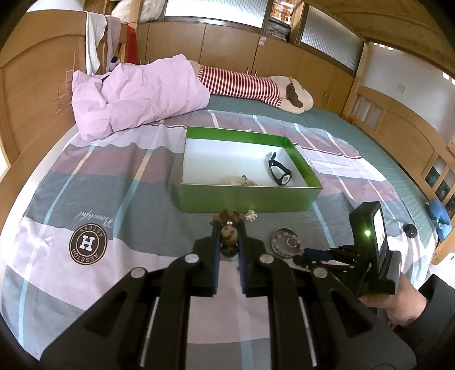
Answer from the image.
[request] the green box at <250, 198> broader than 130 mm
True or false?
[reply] true
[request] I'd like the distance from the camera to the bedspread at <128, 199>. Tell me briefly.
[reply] It's 290 mm away.
